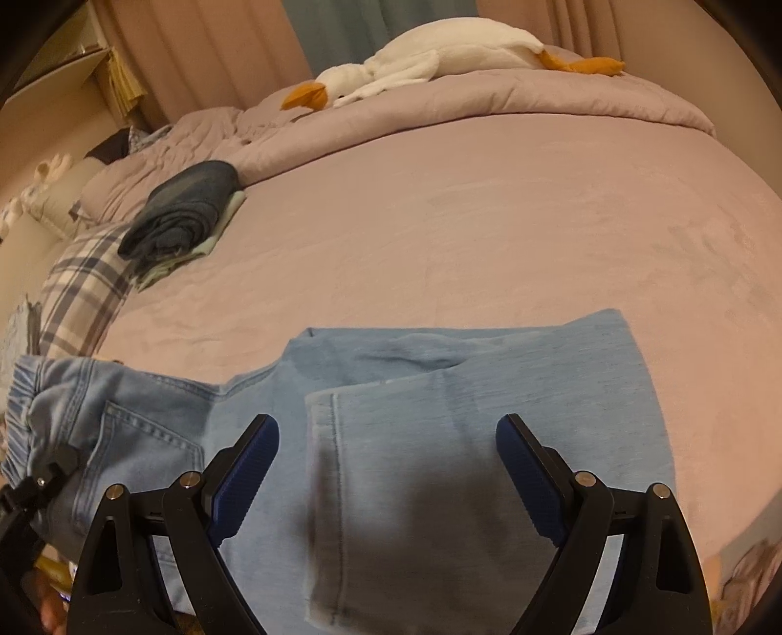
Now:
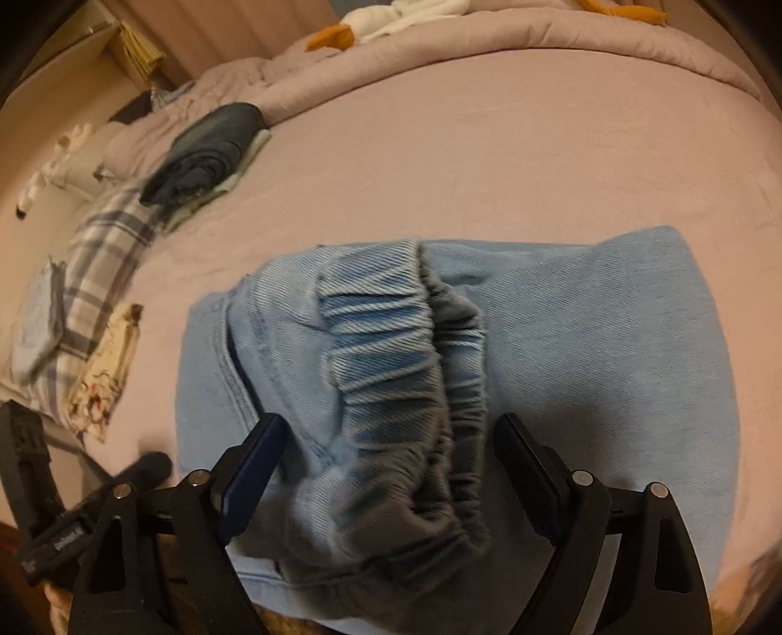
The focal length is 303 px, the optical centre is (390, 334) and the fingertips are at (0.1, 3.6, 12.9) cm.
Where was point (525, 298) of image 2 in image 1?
[491, 377]
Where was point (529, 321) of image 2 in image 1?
[494, 395]
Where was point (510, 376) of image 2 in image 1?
[480, 437]
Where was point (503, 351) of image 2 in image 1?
[474, 418]
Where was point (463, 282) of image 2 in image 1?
[439, 365]
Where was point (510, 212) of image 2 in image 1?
[478, 298]
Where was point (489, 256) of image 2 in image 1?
[461, 343]
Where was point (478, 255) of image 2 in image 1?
[451, 343]
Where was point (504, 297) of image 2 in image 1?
[474, 377]
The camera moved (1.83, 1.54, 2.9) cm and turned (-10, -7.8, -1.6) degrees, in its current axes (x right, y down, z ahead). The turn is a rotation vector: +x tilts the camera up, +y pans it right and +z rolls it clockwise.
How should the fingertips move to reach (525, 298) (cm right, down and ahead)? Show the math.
Match in image 1: (491, 377)
Lens distortion: too large to triangulate
Estimated depth ≈ 11.3 cm
Right of the camera ≈ 5.5 cm
Down from the camera ≈ -1.5 cm
From the fingertips = (right, down, depth) - fingertips = (5.5, -1.5, 11.3) - (0.1, 3.6, 12.9) = (5.4, -5.1, -1.6) cm
Between the fingers? no
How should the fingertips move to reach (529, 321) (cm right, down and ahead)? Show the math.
Match in image 1: (494, 395)
Lens distortion: too large to triangulate
Estimated depth ≈ 11.0 cm
Right of the camera ≈ 5.5 cm
Down from the camera ≈ -0.5 cm
From the fingertips = (right, down, depth) - fingertips = (5.5, -0.5, 11.0) - (0.1, 3.6, 12.9) = (5.4, -4.1, -1.9) cm
Between the fingers? no
